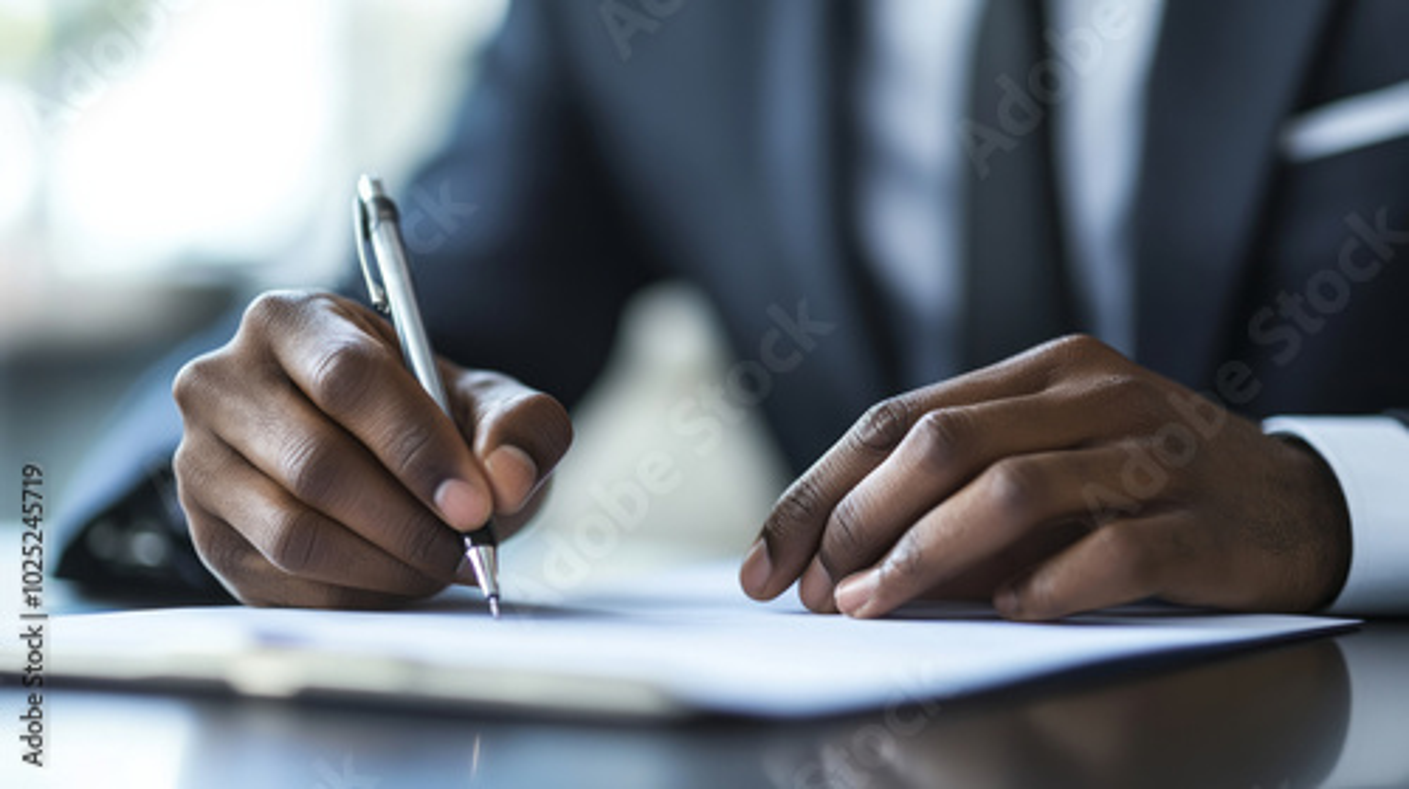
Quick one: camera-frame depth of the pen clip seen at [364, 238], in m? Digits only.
0.539
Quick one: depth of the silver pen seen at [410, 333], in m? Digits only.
0.493
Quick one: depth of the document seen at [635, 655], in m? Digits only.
0.377
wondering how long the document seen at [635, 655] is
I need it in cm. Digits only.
26.1
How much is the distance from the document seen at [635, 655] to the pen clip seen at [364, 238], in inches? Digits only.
8.1
